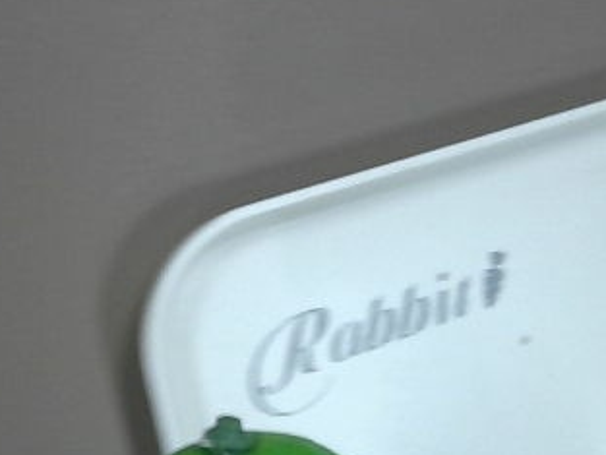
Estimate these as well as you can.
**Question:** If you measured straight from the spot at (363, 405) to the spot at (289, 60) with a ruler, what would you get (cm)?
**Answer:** Straight line: 10.1 cm.

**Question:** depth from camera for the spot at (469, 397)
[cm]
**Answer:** 28.0 cm from the camera.

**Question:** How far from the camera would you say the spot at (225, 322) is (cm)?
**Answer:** The depth is 24.3 cm.

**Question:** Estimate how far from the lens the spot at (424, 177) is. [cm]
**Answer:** 26.5 cm.

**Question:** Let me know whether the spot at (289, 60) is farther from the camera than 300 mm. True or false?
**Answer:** false

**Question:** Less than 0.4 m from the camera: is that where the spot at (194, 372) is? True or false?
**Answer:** true

